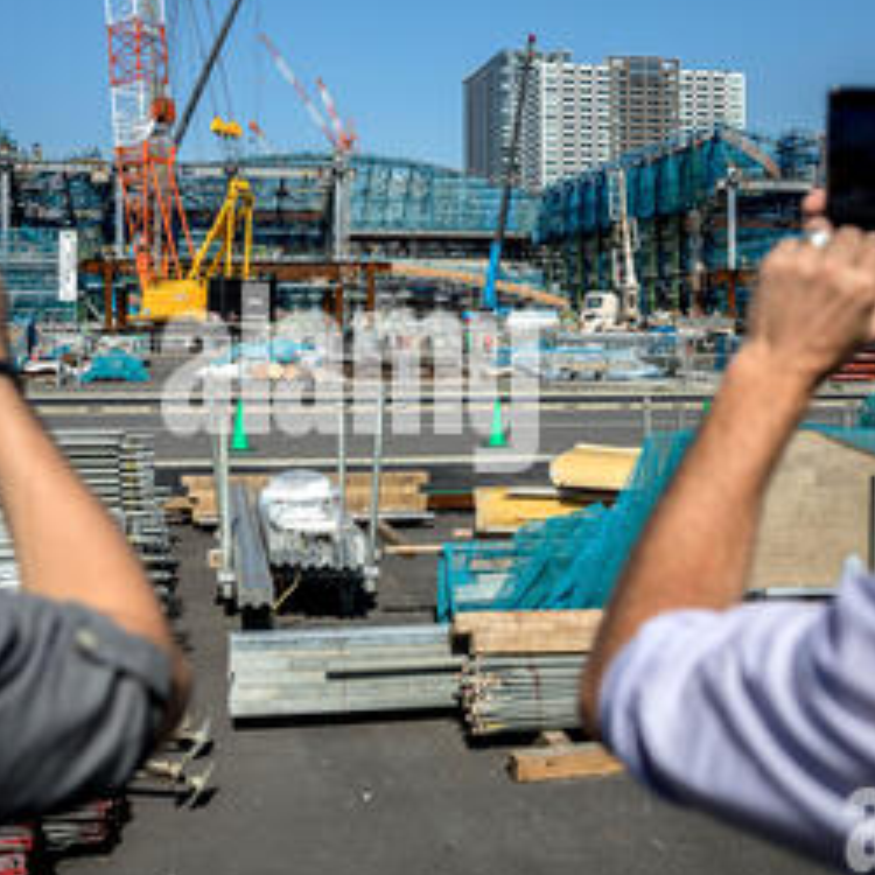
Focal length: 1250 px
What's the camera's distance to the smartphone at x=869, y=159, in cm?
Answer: 105.0
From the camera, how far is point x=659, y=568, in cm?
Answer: 96.3
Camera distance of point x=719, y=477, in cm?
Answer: 96.8
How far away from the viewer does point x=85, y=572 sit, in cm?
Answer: 97.7
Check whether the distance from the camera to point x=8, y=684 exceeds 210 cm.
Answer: no
